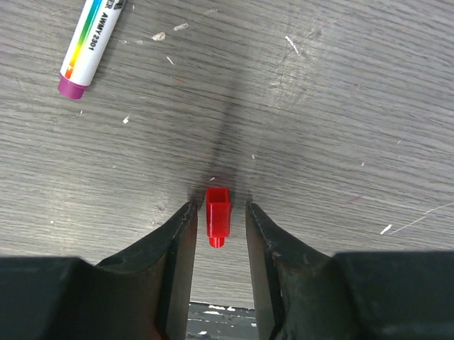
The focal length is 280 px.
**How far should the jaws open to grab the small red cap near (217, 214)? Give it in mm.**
12 millimeters

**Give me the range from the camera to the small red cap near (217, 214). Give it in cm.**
13.9 centimeters

